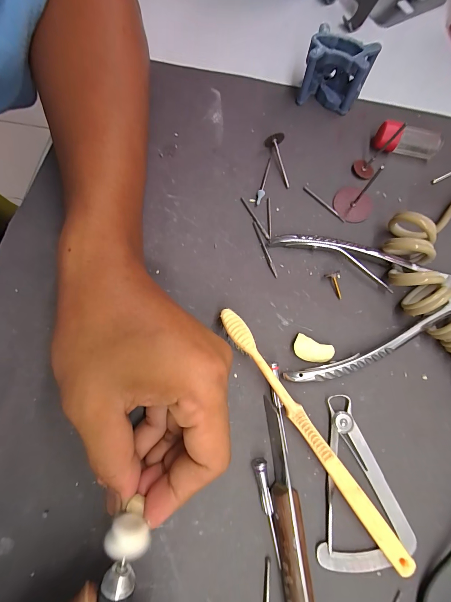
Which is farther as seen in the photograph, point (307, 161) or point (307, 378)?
point (307, 161)

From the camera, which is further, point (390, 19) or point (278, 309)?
point (390, 19)

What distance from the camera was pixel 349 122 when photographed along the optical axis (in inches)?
9.86

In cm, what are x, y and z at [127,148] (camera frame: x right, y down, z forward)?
(-6.3, -9.8, 17.6)

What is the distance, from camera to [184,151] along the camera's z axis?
0.24 metres

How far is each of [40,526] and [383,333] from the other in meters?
0.26

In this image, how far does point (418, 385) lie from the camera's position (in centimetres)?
19.2

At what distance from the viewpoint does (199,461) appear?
134 mm

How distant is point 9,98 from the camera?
0.21 meters

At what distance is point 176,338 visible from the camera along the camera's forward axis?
0.13 meters

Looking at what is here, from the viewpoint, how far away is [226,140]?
24.1cm

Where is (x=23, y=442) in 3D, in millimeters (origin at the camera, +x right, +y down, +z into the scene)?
(-135, 95, 182)

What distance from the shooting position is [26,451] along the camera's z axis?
182 mm

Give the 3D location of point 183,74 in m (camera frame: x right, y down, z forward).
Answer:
(-0.042, -0.224, 0.271)

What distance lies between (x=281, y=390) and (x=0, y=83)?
29.0cm

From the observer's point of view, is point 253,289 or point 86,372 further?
point 253,289

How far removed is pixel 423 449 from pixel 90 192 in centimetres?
26.5

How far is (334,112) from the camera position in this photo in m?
0.25

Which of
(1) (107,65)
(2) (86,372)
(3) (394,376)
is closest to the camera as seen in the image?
(2) (86,372)

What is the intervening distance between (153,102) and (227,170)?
0.10m

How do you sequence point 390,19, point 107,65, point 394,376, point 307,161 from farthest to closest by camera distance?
point 390,19 → point 307,161 → point 394,376 → point 107,65

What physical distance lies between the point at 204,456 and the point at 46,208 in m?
0.22

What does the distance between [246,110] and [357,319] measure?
21.0 cm
